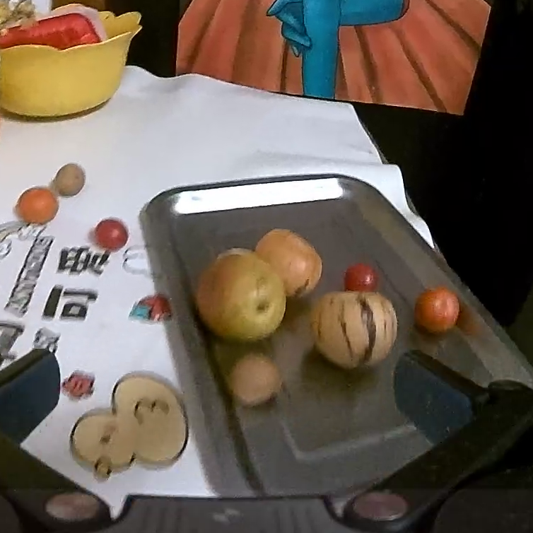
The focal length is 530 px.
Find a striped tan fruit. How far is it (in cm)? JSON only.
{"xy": [353, 325], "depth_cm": 28.4}
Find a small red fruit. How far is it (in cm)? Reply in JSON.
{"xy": [361, 278], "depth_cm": 35.6}
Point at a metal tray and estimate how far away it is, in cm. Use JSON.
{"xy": [337, 430], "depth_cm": 27.0}
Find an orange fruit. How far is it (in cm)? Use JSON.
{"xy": [39, 201], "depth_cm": 40.2}
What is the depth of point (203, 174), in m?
0.509
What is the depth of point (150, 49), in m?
0.948
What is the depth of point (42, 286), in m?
0.348
